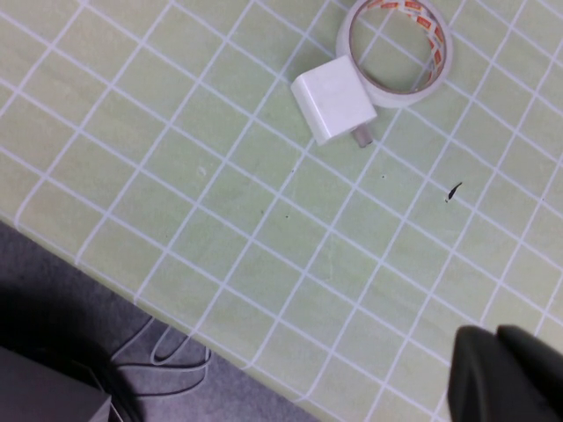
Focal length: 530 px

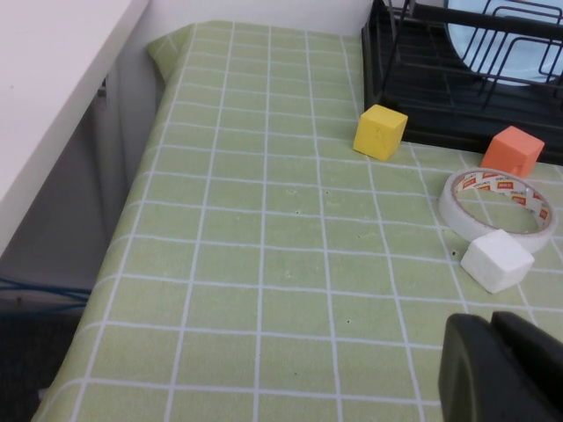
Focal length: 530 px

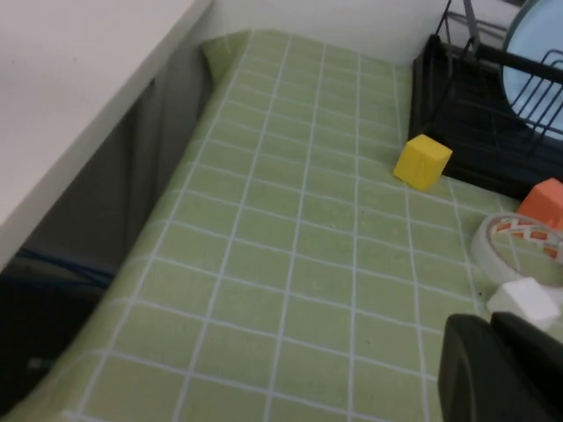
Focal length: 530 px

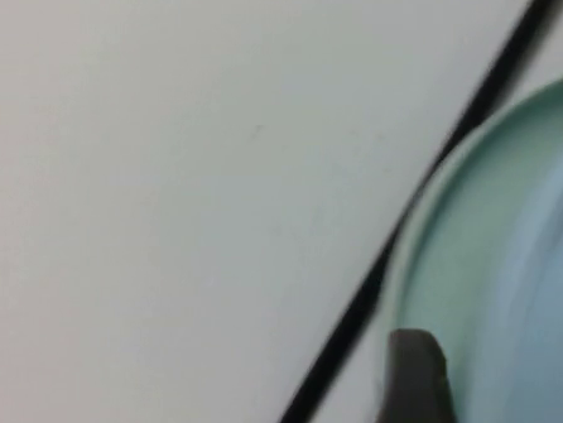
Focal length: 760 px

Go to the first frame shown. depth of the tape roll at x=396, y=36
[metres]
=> about 0.455 m
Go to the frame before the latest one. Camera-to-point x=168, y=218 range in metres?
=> about 0.410 m
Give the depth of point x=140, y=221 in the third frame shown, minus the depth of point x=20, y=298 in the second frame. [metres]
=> -0.164 m
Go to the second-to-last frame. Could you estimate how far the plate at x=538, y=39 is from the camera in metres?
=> about 0.644 m
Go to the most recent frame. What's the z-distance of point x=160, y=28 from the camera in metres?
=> about 0.318 m
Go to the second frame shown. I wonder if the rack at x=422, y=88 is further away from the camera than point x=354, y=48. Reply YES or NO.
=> NO
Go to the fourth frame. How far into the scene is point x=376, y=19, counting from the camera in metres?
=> about 0.364 m
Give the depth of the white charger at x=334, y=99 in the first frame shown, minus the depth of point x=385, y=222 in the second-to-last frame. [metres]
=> -0.068 m
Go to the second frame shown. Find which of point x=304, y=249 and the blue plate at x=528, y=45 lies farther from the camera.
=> the blue plate at x=528, y=45
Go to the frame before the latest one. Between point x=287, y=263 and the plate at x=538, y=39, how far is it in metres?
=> about 0.463 m
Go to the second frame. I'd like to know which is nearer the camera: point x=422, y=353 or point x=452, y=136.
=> point x=422, y=353
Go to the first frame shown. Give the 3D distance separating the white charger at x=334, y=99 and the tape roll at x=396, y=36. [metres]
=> about 0.100 m
